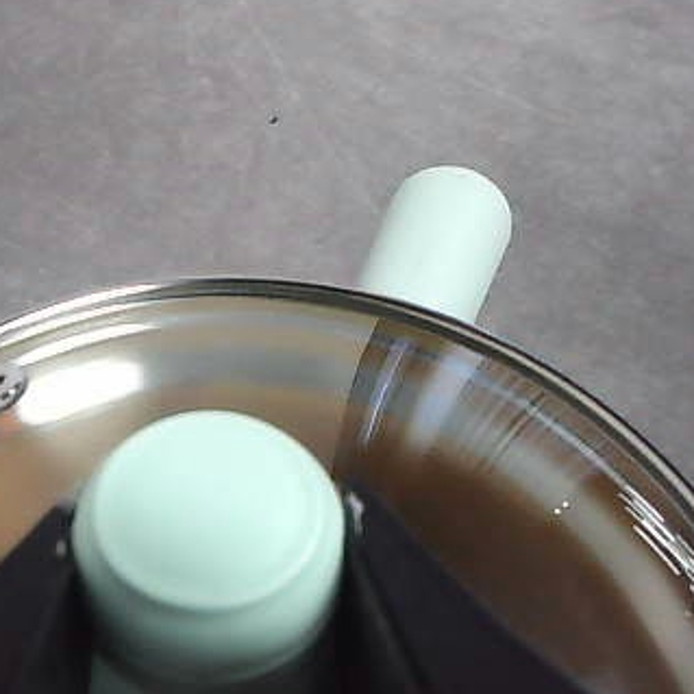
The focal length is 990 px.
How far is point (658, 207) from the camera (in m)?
0.424
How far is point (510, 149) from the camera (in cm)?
45.8
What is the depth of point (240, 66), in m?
0.519
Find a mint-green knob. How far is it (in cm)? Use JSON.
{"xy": [207, 521], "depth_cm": 11.0}
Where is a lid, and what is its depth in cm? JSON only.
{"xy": [551, 510], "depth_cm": 17.1}
